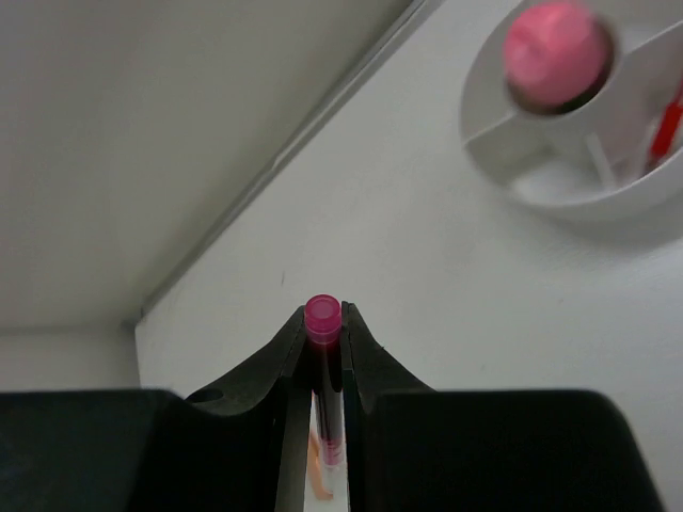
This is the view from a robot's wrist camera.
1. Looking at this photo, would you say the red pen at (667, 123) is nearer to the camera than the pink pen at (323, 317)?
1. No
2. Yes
1. No
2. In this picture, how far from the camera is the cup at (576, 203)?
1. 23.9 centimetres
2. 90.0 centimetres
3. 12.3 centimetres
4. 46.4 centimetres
1. 23.9 centimetres
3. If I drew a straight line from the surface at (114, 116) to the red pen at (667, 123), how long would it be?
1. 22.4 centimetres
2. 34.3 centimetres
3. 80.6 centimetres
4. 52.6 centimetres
4. 52.6 centimetres
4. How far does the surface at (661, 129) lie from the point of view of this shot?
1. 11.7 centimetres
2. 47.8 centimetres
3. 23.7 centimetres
3. 23.7 centimetres
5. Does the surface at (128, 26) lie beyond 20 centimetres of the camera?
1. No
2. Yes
2. Yes
